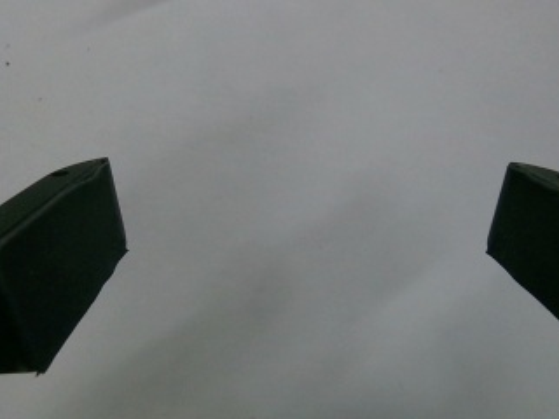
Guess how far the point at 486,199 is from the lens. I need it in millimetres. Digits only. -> 166
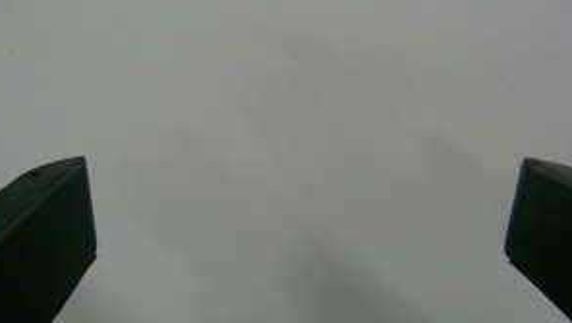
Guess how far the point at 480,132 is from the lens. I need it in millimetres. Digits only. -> 179
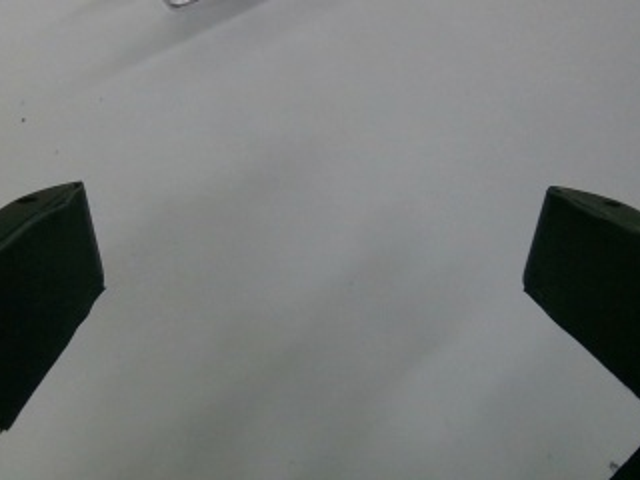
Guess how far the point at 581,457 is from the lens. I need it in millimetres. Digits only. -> 148
